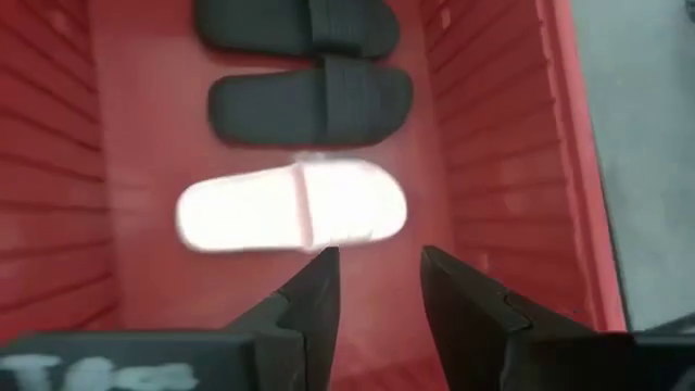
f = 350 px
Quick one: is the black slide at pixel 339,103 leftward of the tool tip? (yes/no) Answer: Yes.
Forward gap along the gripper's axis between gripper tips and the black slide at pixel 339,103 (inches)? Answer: 11.7
